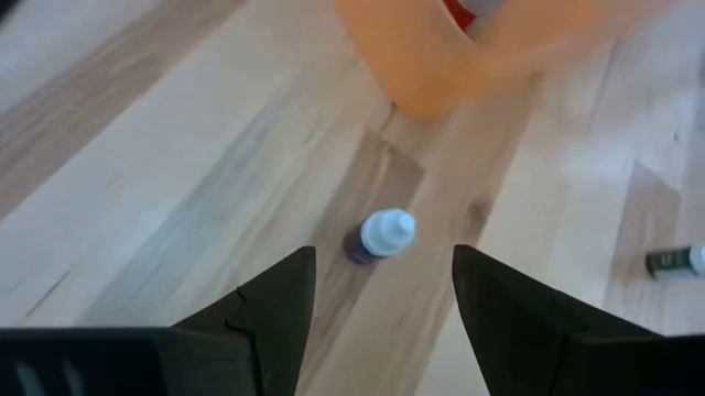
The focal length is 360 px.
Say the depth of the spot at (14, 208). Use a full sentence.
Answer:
The camera's distance to the spot at (14, 208) comes out to 13.3 cm.
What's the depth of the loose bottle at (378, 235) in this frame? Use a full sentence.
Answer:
By my estimate, the loose bottle at (378, 235) is 13.7 cm from the camera.
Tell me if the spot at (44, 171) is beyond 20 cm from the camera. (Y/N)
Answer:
N
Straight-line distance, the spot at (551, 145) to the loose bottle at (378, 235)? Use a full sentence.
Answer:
From the spot at (551, 145) to the loose bottle at (378, 235) it is 16.4 cm.
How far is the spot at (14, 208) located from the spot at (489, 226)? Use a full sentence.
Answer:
The spot at (14, 208) and the spot at (489, 226) are 21.4 cm apart.
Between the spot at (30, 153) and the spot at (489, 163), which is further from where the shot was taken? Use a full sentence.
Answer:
Of the pair the spot at (489, 163) and the spot at (30, 153), the one farther out is the spot at (489, 163).
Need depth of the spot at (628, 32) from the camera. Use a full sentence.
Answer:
The camera depth at the spot at (628, 32) is 30.7 cm.
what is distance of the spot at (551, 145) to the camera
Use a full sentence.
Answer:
The estimated depth of the spot at (551, 145) from the camera is 23.5 cm.
